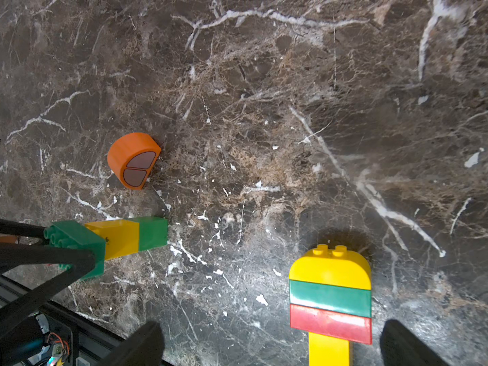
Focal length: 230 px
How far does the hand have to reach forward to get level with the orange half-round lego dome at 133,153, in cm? Around 19.9 cm
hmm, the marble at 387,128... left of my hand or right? Right
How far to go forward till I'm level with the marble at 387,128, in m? Around 0.130 m
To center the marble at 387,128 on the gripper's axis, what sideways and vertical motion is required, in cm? Right by 9.2 cm, up by 5.5 cm
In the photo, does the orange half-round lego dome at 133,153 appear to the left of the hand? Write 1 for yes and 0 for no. 1
